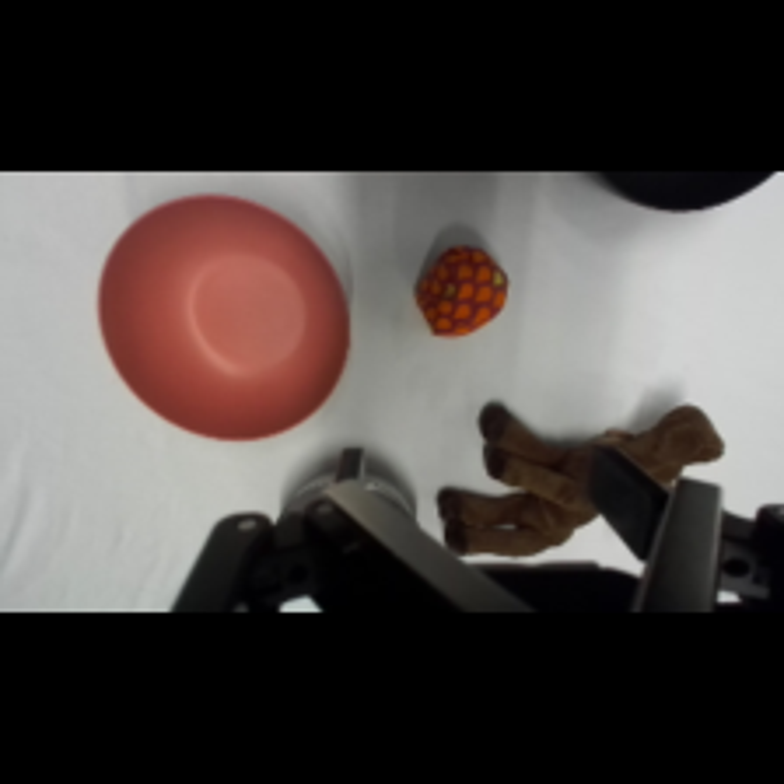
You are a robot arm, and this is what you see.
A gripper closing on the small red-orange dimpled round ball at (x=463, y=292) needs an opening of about 6.6cm.
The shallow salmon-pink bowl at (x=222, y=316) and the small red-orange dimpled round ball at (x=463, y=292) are 19.9cm apart.
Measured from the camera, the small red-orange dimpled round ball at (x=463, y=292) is 30.9cm away.
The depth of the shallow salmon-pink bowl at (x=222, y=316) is 35.3cm.
